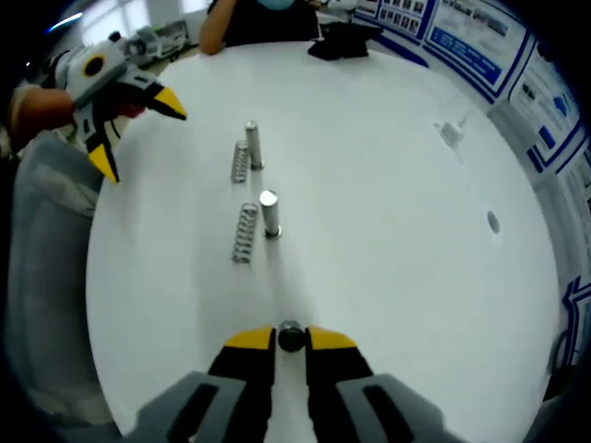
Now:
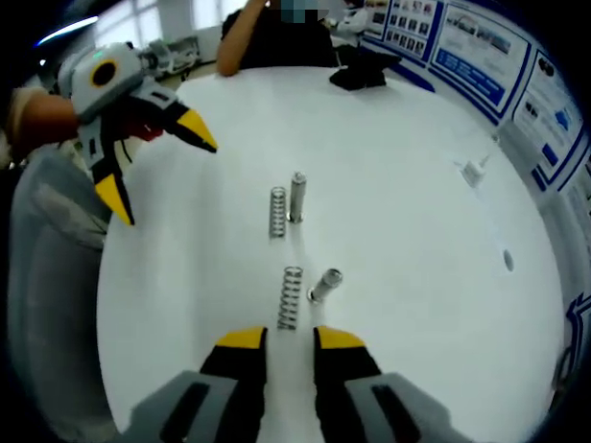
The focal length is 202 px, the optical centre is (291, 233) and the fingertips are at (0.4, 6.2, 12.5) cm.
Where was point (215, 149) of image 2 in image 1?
[185, 116]
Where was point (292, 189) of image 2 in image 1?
[248, 137]
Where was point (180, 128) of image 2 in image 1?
[157, 103]
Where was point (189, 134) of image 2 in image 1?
[164, 107]
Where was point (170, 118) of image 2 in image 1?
[149, 96]
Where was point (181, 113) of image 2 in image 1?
[158, 91]
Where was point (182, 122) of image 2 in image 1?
[158, 98]
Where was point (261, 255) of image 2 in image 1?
[227, 206]
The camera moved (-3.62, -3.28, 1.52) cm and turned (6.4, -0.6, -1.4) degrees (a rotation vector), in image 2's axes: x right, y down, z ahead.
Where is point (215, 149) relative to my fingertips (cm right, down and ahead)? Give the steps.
Same point in image 1: (185, 116)
Lens distortion: too large to triangulate
Depth ~ 14.9 cm
Right of the camera ~ -6.3 cm
Down from the camera ~ -7.0 cm
Offset = (right, down, depth) - fingertips = (-6.3, -7.0, 14.9) - (0.4, 6.2, 12.5) = (-6.7, -13.2, 2.4) cm
Is that point where the fingertips would close? no
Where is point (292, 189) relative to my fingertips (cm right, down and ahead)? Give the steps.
Same point in image 1: (248, 137)
Lens distortion: too large to triangulate
Depth ~ 15.7 cm
Right of the camera = (x - centre x) * depth / focal length = (292 - 291) * 15.7 / 202 = 0.1 cm
Down from the camera = (y - centre y) * depth / focal length = (189 - 233) * 15.7 / 202 = -3.4 cm
Offset = (right, down, depth) - fingertips = (0.1, -3.4, 15.7) - (0.4, 6.2, 12.5) = (-0.3, -9.6, 3.2) cm
Is that point where the fingertips would close? no
